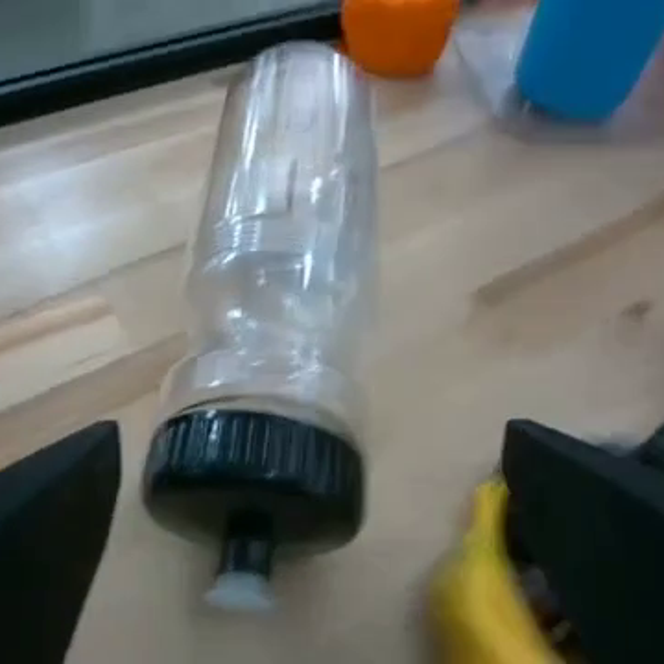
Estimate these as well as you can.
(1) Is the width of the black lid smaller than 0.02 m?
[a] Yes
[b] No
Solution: b
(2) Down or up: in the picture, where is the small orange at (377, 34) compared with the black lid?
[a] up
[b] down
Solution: a
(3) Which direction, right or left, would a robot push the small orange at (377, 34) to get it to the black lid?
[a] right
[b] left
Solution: b
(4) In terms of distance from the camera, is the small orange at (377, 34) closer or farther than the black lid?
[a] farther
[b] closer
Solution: a
